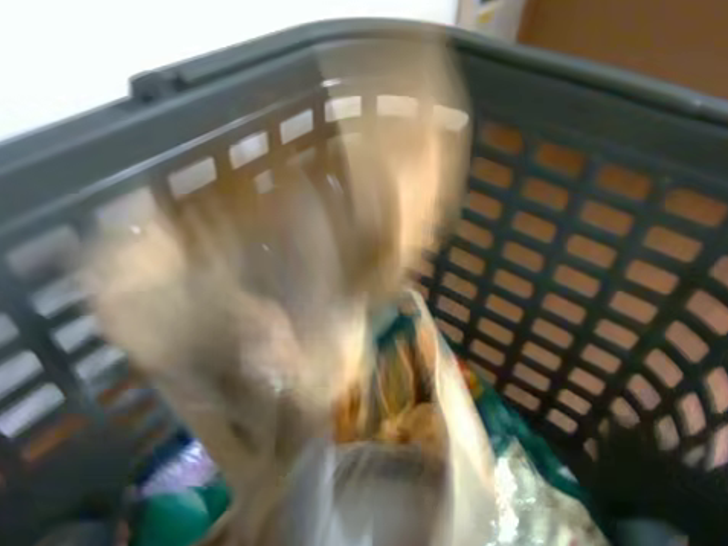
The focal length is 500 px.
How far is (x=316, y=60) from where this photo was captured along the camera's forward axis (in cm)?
28.7

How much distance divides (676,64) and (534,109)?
0.634m

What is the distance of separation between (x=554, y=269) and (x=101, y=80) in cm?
31.4

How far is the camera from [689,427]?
0.239 metres

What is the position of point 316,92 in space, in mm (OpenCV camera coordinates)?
(-28, -108, 295)

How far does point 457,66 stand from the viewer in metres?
0.281

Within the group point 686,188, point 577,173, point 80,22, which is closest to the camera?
point 686,188

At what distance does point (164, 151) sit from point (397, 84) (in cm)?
14.6

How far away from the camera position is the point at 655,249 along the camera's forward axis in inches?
9.88

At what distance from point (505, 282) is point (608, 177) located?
0.090 m

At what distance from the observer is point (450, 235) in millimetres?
327

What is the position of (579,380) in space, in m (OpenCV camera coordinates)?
(0.136, 0.068, 0.309)

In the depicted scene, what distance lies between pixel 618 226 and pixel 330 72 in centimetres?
18.7

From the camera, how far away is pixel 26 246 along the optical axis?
0.199m

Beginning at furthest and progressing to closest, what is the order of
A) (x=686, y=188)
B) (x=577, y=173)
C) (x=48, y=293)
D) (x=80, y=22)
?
(x=80, y=22), (x=577, y=173), (x=686, y=188), (x=48, y=293)

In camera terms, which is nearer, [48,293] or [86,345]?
[48,293]

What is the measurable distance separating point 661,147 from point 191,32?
321 mm

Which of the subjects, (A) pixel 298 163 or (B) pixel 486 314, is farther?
(B) pixel 486 314

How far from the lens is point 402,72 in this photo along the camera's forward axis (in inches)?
11.78

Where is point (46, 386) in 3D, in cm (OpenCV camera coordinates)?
(-14.4, 5.2, 22.6)

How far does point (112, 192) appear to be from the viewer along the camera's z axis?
0.220 m

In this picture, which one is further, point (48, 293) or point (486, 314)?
point (486, 314)

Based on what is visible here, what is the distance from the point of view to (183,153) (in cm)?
24.2
